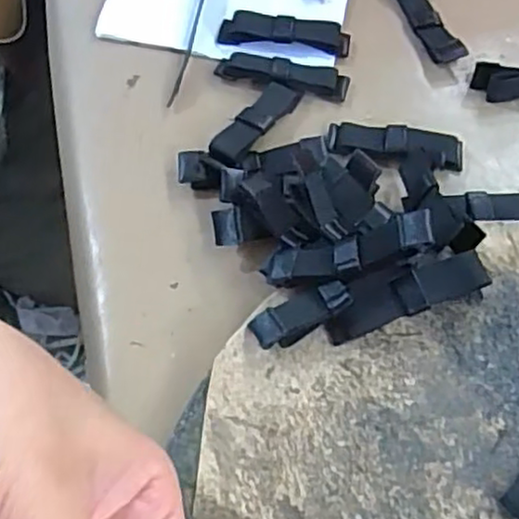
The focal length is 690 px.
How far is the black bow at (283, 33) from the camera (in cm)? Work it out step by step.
Edges: (219, 27), (350, 41)
Actual size ≈ 7.0 cm
Size in the image = √((350 − 219)² + (41 − 27)²) = 132 px
Depth = focal length × actual size ÷ size in the image = 690 × 7.0 ÷ 132 = 36.6 cm
